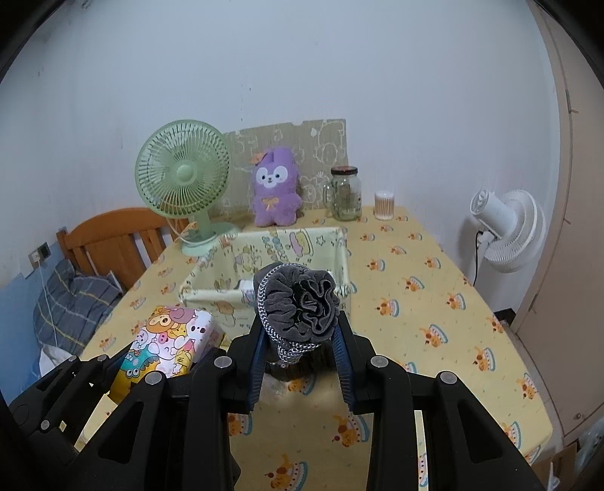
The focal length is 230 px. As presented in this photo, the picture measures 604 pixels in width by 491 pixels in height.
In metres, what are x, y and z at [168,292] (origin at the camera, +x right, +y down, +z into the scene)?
(-0.265, 0.068, 0.412)

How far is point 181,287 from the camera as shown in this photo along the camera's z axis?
24.7cm

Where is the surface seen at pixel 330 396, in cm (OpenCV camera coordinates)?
(3.2, 14.7, 21.6)

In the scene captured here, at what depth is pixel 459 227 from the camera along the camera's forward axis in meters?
0.716

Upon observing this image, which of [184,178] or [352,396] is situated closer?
[352,396]

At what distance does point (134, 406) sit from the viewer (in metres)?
0.048

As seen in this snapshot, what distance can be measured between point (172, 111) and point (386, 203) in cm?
71.9

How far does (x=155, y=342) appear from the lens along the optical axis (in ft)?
0.345

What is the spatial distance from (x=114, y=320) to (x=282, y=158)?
1.885 feet

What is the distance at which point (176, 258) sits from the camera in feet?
1.753

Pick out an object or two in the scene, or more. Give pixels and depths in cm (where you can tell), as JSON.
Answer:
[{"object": "white fan", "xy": [506, 226]}, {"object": "silver chain", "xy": [291, 349]}, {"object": "yellow printed tablecloth", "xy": [415, 302], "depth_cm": 31.9}, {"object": "tissue pack", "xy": [165, 340], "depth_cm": 10.8}]

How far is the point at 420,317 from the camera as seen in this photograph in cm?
29.1

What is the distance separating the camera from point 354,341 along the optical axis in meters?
0.090

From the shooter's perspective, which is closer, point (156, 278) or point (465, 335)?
point (465, 335)

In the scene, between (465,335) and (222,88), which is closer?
(465,335)

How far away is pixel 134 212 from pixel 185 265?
1.482 feet

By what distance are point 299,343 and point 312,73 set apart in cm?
69.7

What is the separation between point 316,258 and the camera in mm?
365
